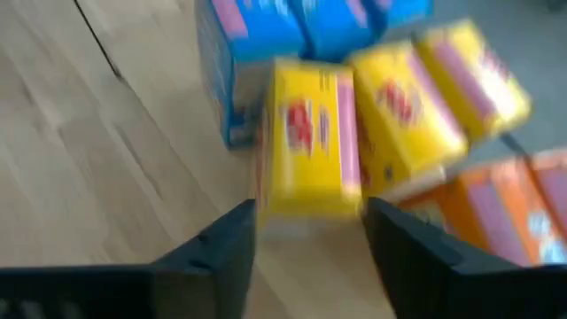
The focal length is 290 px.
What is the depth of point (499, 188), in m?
0.14
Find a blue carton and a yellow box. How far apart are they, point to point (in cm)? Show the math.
Blue carton: pixel (249, 30), depth ~ 14.4 cm
Yellow box: pixel (412, 141), depth ~ 13.9 cm
Gap in the image plane ~ 9.7 cm
Depth gap = 14.4 - 13.9 = 0.5 cm
Total distance = sqrt(gap in the image plane**2 + depth gap**2) = sqrt(9.7**2 + 0.5**2) = 9.7 cm
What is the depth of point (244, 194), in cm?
24.4
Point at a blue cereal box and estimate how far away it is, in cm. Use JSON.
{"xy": [335, 23], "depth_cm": 15.6}
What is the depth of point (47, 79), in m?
0.28
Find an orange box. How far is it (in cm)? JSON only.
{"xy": [487, 206], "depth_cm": 13.7}
